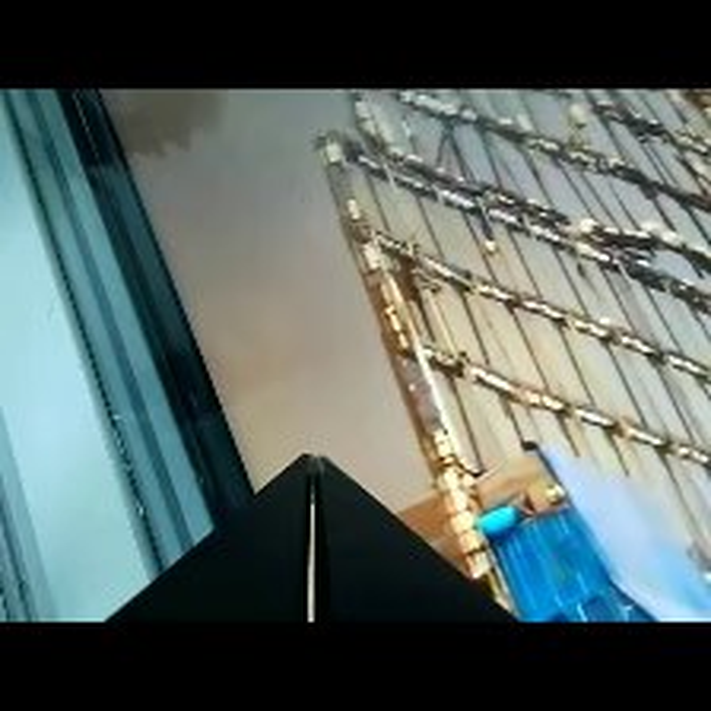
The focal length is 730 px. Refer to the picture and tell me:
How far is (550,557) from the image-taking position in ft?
1.18

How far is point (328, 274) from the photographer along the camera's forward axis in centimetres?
45.9

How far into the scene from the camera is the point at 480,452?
0.38 m

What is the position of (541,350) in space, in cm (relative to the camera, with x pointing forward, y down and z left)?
(39.7, -2.3, -12.6)

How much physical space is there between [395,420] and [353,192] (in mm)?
154

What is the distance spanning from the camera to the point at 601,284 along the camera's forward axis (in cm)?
39.8

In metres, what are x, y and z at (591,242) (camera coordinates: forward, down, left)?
(0.406, -0.084, -0.157)

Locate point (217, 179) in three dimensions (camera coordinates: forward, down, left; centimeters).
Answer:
(51.0, -15.0, 6.4)

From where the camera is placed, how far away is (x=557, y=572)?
0.36 metres

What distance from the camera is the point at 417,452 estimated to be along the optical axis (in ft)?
1.34

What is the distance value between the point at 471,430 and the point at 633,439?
0.08 metres

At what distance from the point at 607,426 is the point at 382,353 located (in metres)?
0.13

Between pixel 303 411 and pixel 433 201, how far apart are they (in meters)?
0.15

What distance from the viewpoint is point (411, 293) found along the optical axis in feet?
1.40

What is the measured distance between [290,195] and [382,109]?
0.08m

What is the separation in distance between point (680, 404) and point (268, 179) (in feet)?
0.96

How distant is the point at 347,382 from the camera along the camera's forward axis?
1.423 ft

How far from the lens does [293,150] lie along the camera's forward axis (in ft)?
1.62
